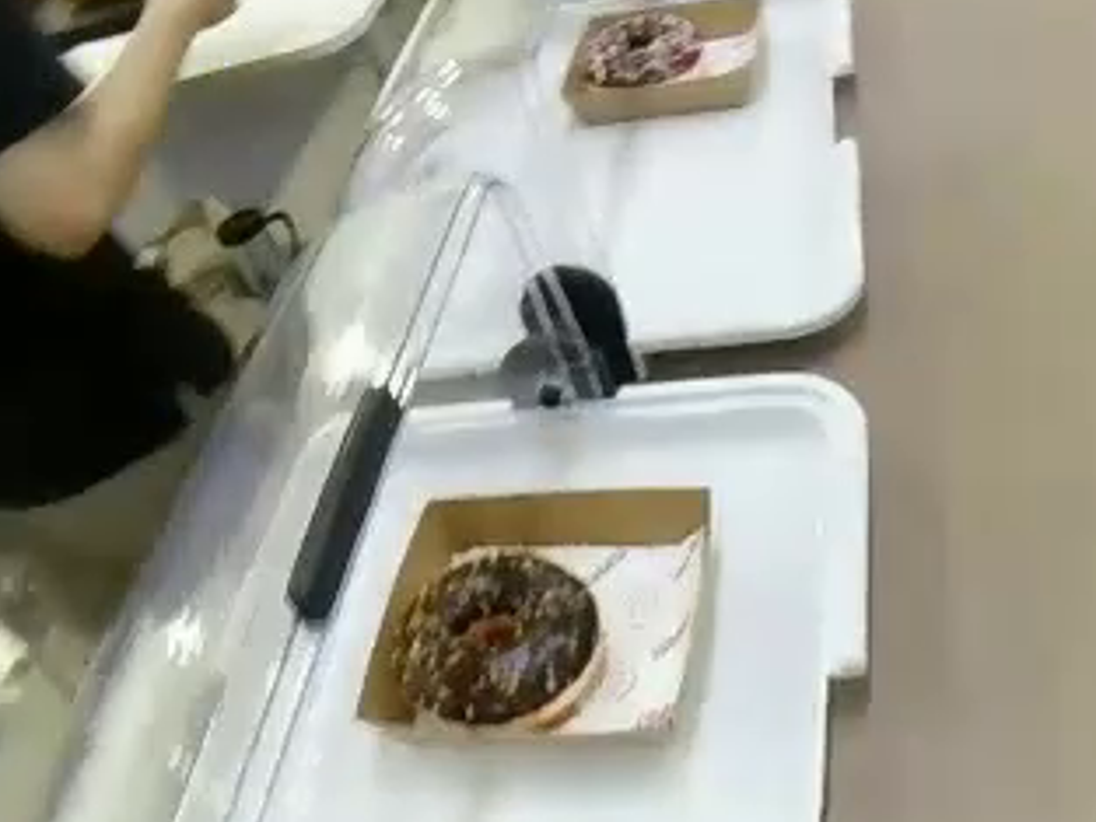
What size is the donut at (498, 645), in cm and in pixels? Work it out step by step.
Actual size ~ 8.8 cm
Opposite edges: (400, 633), (600, 644)
Size in the image = sqrt((600 - 400)**2 + (644 - 633)**2) = 200 px
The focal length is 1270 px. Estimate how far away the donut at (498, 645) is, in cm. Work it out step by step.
Distance = focal length * actual size / size in the image = 1270 * 8.8 / 200 = 55.9 cm
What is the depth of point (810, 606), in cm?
54.7
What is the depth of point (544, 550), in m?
0.60
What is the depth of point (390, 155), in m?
0.57
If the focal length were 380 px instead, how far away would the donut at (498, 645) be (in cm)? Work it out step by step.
Distance = focal length * actual size / size in the image = 380 * 8.8 / 200 = 16.7 cm
